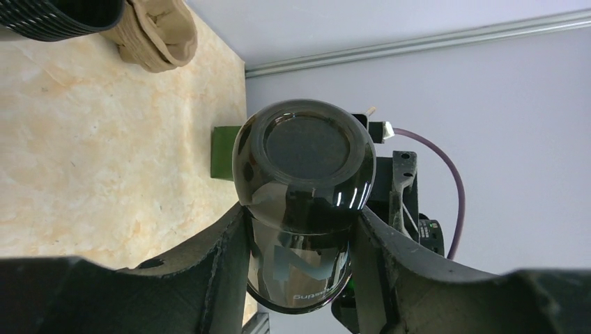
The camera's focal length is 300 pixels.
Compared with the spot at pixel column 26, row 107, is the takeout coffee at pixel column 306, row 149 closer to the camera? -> yes
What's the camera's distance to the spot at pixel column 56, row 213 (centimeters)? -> 31.8
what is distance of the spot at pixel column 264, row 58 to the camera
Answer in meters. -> 0.880
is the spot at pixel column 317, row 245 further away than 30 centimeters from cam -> no
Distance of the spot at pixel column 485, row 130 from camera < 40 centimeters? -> no
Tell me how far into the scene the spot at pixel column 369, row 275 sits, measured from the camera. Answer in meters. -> 0.096
